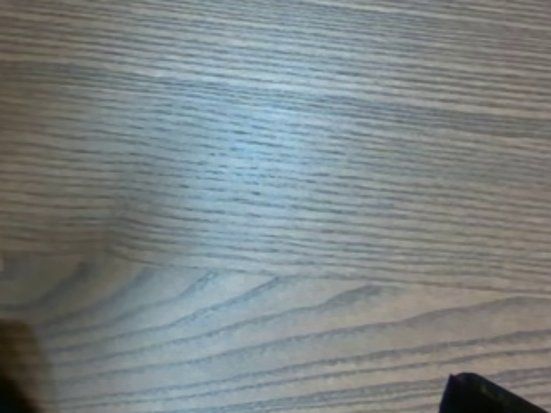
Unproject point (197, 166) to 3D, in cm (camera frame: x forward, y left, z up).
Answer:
(26.8, 3.8, 1.9)

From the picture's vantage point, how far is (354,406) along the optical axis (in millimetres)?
307

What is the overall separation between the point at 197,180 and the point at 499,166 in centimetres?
15.6

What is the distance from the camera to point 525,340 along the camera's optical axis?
32.9 centimetres

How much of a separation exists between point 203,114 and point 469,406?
198 mm

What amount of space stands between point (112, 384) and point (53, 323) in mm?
42

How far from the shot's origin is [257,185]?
277mm

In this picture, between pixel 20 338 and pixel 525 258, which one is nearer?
pixel 20 338

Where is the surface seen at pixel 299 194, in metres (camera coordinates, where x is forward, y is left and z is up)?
(0.284, -0.010, 0.006)

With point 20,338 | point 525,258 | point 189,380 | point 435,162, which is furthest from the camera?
point 525,258

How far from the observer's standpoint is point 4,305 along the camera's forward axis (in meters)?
0.250

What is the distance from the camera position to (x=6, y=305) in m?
0.250

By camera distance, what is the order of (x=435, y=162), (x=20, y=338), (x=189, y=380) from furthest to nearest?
(x=435, y=162) → (x=189, y=380) → (x=20, y=338)

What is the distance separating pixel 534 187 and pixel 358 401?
14.3cm

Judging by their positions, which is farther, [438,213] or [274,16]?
[438,213]

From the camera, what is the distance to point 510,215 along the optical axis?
0.317m

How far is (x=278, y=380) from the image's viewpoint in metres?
0.293

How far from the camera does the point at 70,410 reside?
265 mm

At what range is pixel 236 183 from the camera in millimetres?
274

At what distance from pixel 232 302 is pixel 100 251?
7.0 centimetres

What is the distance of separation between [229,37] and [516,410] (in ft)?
0.709

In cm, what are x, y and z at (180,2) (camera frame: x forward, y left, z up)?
(25.6, 4.4, 9.4)

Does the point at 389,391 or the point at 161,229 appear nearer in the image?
the point at 161,229
